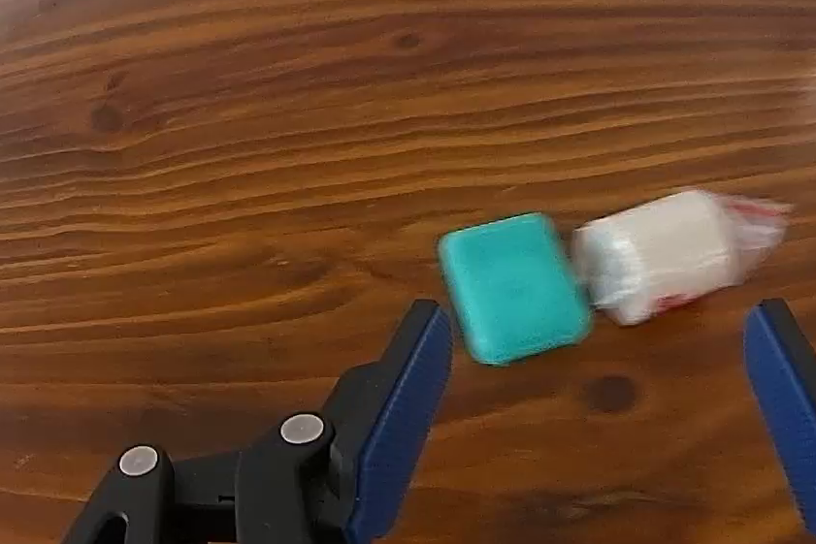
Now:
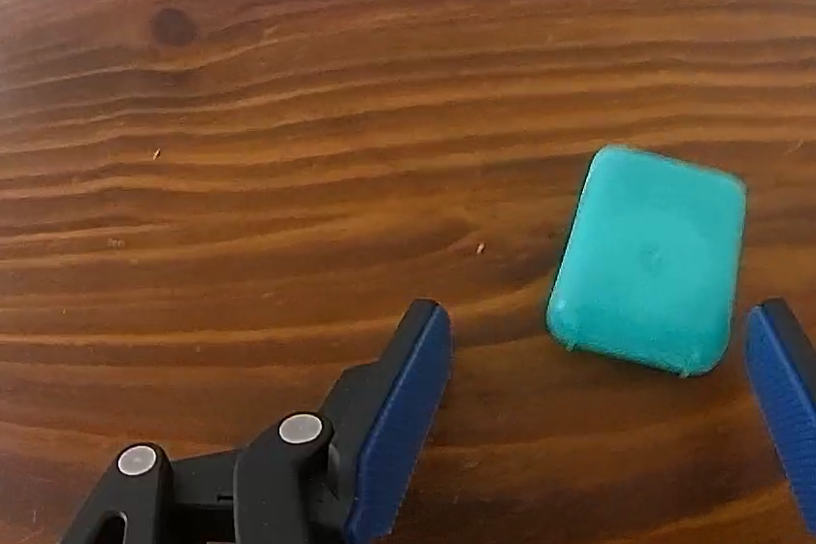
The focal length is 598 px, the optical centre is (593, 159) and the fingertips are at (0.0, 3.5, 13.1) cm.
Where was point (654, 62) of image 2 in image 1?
[422, 132]
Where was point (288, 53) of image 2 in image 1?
[183, 137]
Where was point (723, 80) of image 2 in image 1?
[474, 141]
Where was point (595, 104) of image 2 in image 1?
[377, 166]
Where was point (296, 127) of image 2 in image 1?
[188, 188]
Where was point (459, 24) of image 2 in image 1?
[289, 113]
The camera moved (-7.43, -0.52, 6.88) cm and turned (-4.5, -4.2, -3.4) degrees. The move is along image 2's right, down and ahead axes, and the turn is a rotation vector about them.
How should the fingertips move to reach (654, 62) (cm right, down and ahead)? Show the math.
In image 1: (422, 132)
Lens distortion: small
Corrected for the turn = (422, 132) rotated by (4.5, 4.2, 3.4) degrees = (471, 77)
Disparity in x = 471 − 654 = -183 px
Pixels from centre = 471 − 593 = -122 px
Depth = (focal length × move right − pixels from centre × move ahead) / disparity = (598 × (-7.43) − (-122) × 6.88) / (-183) = (-4443.14 − (-839.36)) / (-183) = -3603.78 / (-183) = 19.7 cm
Right of the camera = (x − centre x) × depth / focal length = (654 − 593) × 19.7 / 598 = 2.0 cm
Down from the camera = (y − centre y) × depth / focal length = (62 − 159) × 19.7 / 598 = -3.2 cm
From the fingertips = (right, down, depth) − fingertips = (2.0, -3.2, 19.7) − (0.0, 3.5, 13.1) = (2.0, -6.7, 6.6) cm
Would closing now pinch that exact spot? no
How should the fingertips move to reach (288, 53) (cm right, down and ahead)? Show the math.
In image 1: (183, 137)
Lens distortion: too large to triangulate
Depth ≈ 17.3 cm
Right of the camera ≈ -9.8 cm
Down from the camera ≈ -3.4 cm
From the fingertips = (right, down, depth) − fingertips = (-9.8, -3.4, 17.3) − (0.0, 3.5, 13.1) = (-9.8, -6.9, 4.2) cm
Would closing now pinch that exact spot? no
